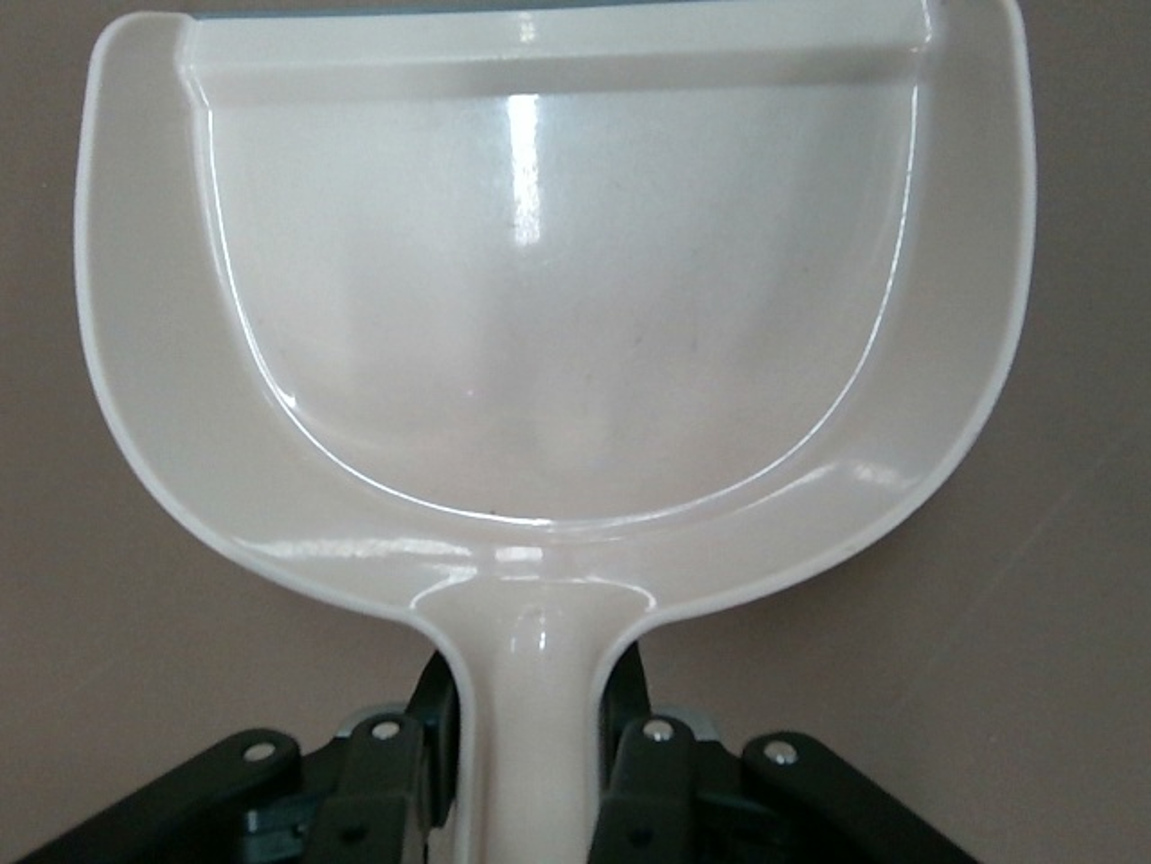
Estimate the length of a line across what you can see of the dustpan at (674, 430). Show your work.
True span ≈ 18.2 cm
Opposite edges: (120, 444), (980, 423)
Span in pixels = √((980 - 120)² + (444 - 423)²) = 860 px
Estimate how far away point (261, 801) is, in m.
0.104
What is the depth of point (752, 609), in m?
0.201
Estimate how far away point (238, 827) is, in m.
0.102
